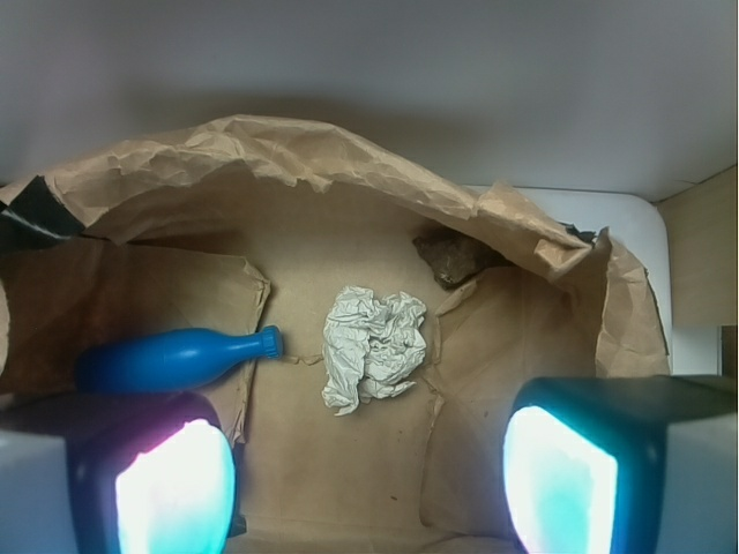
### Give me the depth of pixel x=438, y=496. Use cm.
21.1

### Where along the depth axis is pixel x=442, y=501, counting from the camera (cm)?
21.1

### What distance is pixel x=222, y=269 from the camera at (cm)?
22.8

